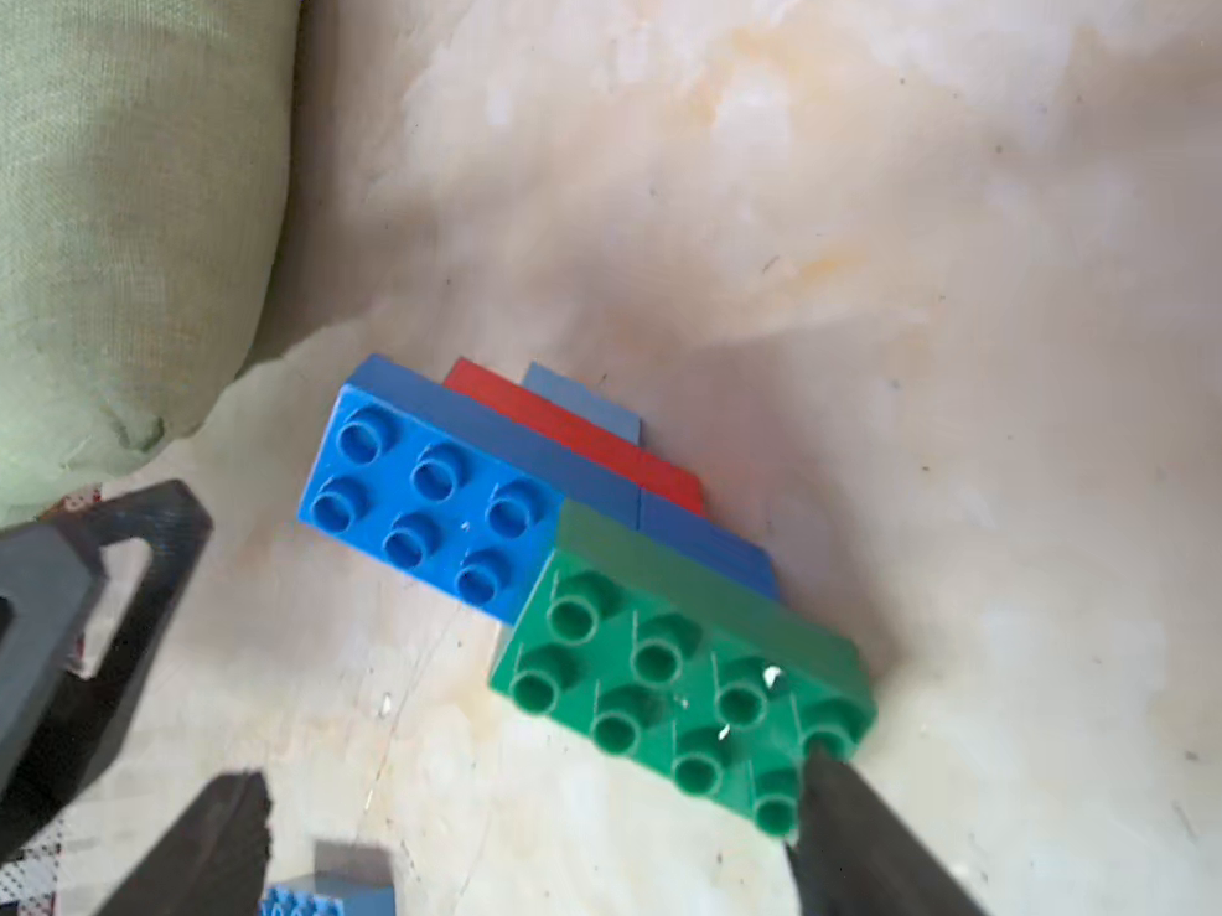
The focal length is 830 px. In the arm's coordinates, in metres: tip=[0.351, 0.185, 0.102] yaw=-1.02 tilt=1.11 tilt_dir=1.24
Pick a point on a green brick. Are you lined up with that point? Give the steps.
Green brick: at (688, 686)
Going straight down, the gripper lands at: (940, 767)
Error right in the image ~ -0.024 m
Error up in the image ~ 0.014 m
Image right, in the arm's axes = (cos(yaw), sin(yaw)) = (cos(-1.02), sin(-1.02)) = (0.523, -0.852)
Image up, in the arm's axes = (-sin(yaw), cos(yaw)) = (0.852, 0.523)
Move = error right * image right + error up * image up = -0.024 * (0.523, -0.852) + 0.014 * (0.852, 0.523) = (-0.001, 0.028) m
Goal = tip + move = (0.351, 0.185) + (-0.001, 0.028) = (0.350, 0.213) m
Length of the move = sqrt((-0.001)**2 + 0.028**2) = 0.028 m
Lined up (within 0.02 m)? 0.028 >= 0.02, so no
